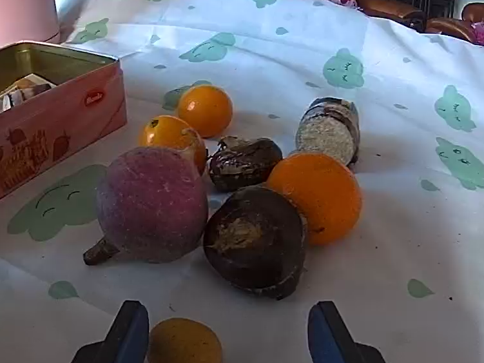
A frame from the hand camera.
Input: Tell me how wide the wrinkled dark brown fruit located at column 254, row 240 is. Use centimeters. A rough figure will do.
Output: Looks like 4 cm.
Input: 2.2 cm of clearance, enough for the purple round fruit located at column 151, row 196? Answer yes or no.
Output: no
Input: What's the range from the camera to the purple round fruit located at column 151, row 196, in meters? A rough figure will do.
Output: 0.15 m.
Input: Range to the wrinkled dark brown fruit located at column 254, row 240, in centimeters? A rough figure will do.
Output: Somewhere near 15 cm.
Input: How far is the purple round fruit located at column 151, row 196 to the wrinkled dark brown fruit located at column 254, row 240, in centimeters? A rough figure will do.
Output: 4 cm or so.
